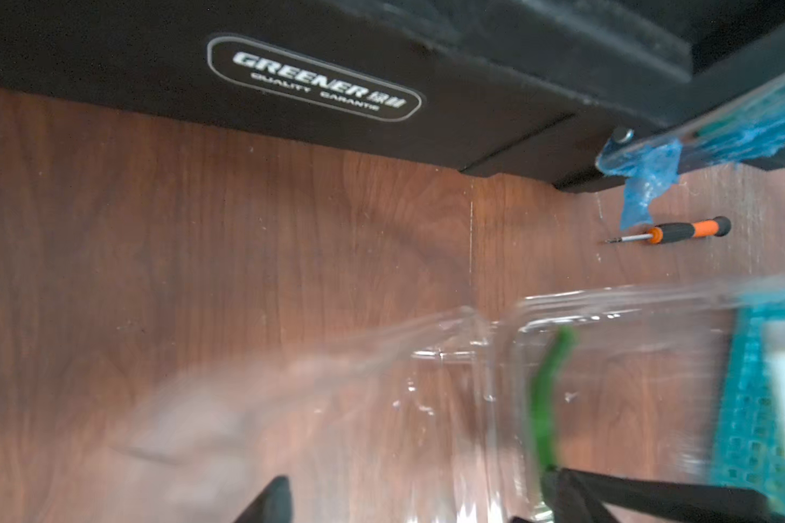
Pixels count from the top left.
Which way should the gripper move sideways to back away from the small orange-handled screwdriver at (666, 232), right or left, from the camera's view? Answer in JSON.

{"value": "left"}

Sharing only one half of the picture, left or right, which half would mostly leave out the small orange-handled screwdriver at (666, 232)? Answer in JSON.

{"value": "left"}

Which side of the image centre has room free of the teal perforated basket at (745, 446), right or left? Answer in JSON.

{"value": "left"}

